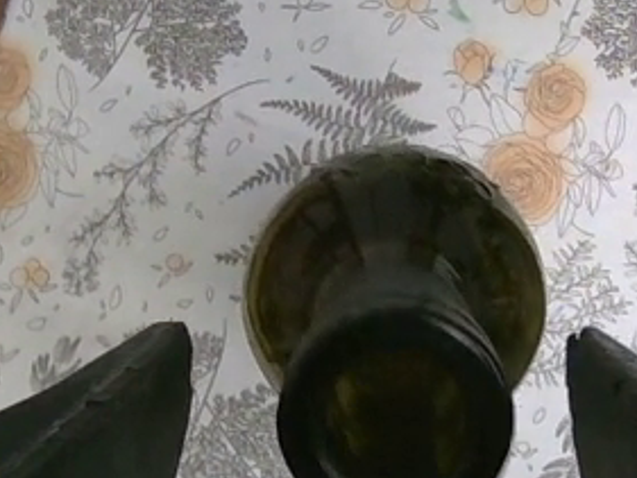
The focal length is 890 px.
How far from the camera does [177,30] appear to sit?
0.402 metres

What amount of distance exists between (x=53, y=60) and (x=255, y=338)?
248 millimetres

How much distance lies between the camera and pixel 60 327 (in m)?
0.416

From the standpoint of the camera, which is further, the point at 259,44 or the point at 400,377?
the point at 259,44

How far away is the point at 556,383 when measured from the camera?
0.395 m

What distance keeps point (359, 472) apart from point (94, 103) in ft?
1.072

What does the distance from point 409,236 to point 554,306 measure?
8.96 inches

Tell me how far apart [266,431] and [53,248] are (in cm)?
12.9

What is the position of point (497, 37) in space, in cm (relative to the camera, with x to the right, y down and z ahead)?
(8.0, -9.0, 38.8)

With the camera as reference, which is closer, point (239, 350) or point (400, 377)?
point (400, 377)

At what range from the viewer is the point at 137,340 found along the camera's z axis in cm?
13.9

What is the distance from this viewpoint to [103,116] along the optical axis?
40.8 centimetres

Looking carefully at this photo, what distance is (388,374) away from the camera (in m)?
0.109

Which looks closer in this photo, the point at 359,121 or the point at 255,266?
the point at 255,266

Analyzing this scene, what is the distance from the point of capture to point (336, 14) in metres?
0.394

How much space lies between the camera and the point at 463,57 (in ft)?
1.280

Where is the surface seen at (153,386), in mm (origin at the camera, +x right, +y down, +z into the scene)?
(-23, 21, 128)

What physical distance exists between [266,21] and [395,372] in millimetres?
312

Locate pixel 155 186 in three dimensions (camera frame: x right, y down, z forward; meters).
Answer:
(-0.073, -0.024, 0.407)

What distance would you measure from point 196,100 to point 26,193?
8.9 centimetres

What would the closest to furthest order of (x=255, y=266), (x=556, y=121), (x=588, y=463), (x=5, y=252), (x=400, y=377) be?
(x=400, y=377) → (x=588, y=463) → (x=255, y=266) → (x=556, y=121) → (x=5, y=252)

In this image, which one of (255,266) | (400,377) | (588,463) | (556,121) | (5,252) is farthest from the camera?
(5,252)

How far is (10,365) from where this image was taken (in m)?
0.419
